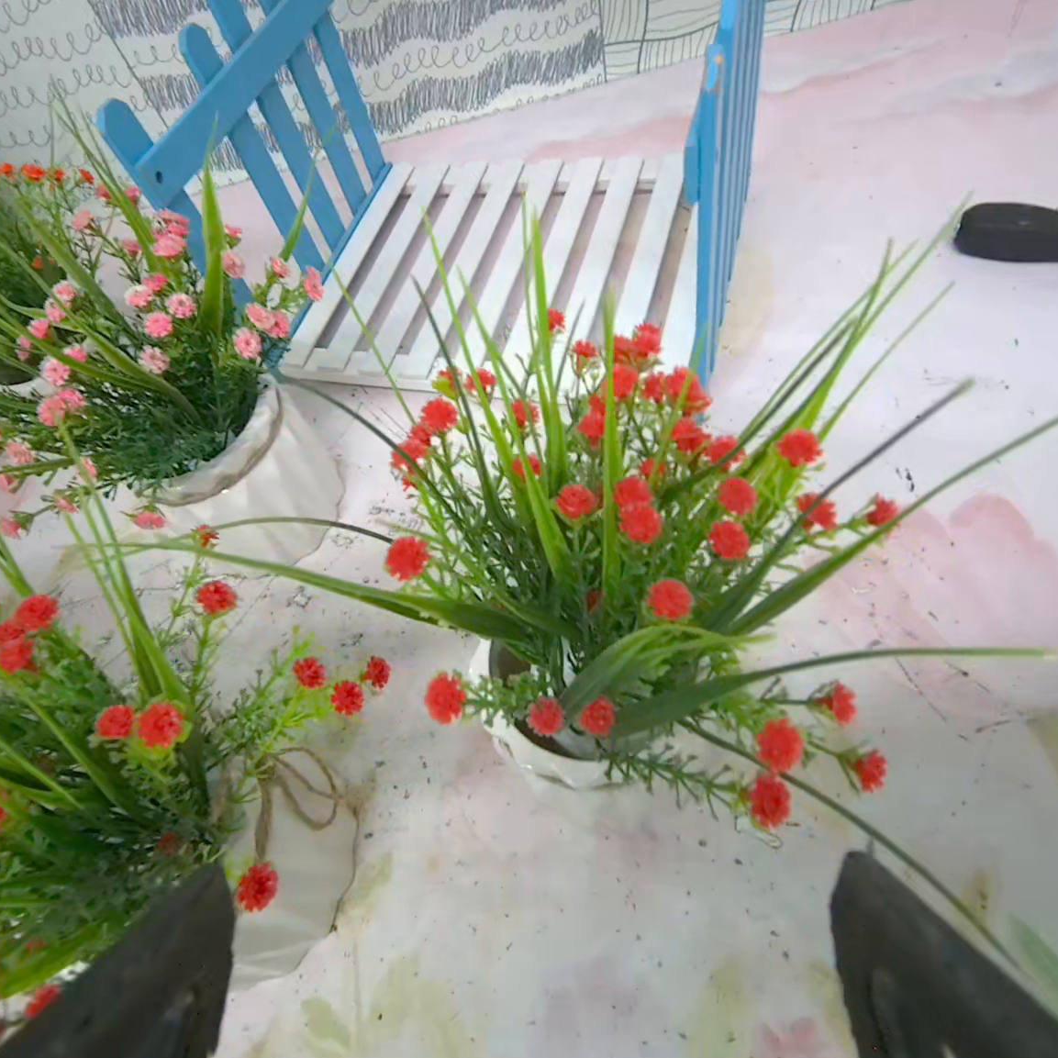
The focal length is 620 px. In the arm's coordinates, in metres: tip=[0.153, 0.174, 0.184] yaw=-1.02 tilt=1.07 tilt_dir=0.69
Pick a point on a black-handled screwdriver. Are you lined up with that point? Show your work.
Black-handled screwdriver: at (1003, 231)
Going straight down, the gripper lands at: (636, 949)
Error right in the image ≈ 0.235 m
Error up in the image ≈ 0.321 m
Image right, in the arm's axes = (cos(yaw), sin(yaw)) = (cos(-1.02), sin(-1.02)) = (0.523, -0.852)
Image up, in the arm's axes = (-sin(yaw), cos(yaw)) = (0.852, 0.523)
Move = error right × image right + error up × image up = 0.235 × (0.523, -0.852) + 0.321 × (0.852, 0.523) = (0.396, -0.032) m
New position = tip + move = (0.153, 0.174) + (0.396, -0.032) = (0.549, 0.142) m
Length of the move = √(0.396² + (-0.032)²) = 0.397 m
Lined up (within 0.02 m)? 0.397 ≥ 0.02, so no
